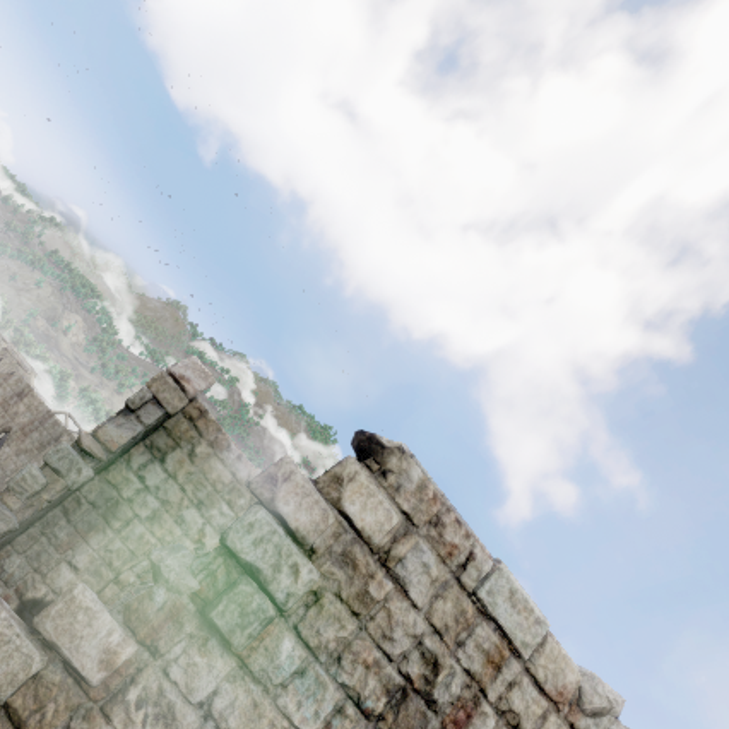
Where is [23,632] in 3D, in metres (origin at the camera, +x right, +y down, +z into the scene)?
(-2.15, 1.70, 3.06)

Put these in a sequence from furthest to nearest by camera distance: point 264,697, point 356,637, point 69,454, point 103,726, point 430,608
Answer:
point 69,454 > point 430,608 > point 356,637 > point 264,697 > point 103,726

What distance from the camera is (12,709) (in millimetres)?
2957

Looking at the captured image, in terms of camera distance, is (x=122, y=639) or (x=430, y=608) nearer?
(x=122, y=639)

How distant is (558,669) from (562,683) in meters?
0.12

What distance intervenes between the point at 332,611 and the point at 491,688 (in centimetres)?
154

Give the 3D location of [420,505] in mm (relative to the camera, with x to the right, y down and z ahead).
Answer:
(432, 1169, 4420)

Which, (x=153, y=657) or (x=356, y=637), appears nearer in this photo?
(x=153, y=657)

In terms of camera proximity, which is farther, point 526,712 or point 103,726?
point 526,712

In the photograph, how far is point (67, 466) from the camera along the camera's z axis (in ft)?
21.4

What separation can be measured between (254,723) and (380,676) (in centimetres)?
101

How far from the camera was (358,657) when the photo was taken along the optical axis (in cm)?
394

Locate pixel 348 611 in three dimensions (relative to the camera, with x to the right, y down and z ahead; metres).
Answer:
(-0.13, 1.89, 3.98)

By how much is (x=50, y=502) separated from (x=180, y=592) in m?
3.89

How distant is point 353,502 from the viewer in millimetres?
4129

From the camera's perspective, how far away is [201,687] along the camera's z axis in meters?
3.44

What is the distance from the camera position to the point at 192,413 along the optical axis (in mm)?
9154

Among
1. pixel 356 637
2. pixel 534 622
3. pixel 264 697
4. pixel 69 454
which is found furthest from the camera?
pixel 69 454

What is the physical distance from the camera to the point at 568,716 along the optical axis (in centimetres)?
459

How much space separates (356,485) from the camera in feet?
13.7

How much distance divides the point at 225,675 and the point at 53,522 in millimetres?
5871

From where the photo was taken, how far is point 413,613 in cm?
420

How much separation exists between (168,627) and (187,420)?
5.97m
